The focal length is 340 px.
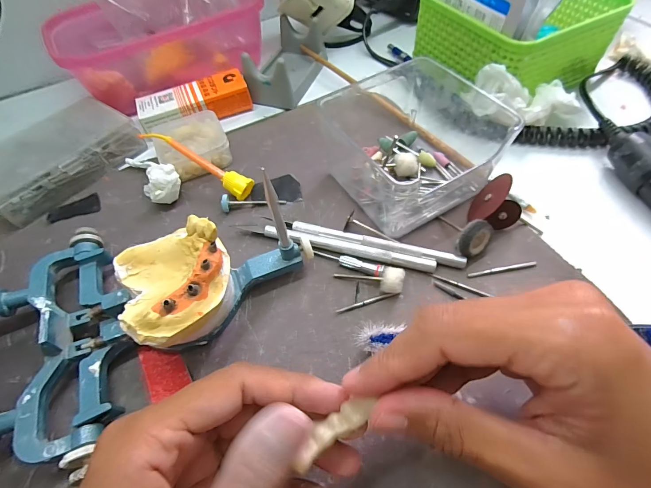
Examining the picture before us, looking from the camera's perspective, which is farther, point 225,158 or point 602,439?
point 225,158

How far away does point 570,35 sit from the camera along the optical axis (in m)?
0.264

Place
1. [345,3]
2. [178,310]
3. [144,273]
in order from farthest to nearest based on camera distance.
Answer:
[345,3]
[144,273]
[178,310]

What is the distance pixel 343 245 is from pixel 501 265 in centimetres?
10.3

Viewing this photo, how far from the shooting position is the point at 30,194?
252 millimetres

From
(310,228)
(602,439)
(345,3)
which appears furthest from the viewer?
(345,3)

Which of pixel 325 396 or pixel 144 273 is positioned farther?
pixel 144 273

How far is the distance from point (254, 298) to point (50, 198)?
187 millimetres

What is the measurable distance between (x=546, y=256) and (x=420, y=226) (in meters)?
0.080

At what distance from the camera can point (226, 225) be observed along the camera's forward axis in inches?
9.61

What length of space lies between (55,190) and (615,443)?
0.350m

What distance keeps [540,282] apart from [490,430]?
128 mm

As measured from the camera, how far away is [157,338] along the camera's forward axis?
6.19 inches

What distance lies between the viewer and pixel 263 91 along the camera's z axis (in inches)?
12.64

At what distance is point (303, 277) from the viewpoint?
0.224 m

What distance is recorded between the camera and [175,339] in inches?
6.39

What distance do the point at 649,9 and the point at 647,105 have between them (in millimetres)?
205

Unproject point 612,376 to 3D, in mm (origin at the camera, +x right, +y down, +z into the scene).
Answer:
(81, 38, 98)

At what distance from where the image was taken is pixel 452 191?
0.243 m

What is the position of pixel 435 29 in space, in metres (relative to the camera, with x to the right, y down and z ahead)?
(0.101, -0.196, 0.314)

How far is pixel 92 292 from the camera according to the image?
20.6cm

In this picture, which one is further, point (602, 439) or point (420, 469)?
point (420, 469)

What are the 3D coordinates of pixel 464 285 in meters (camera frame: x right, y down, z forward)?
(0.086, 0.026, 0.212)
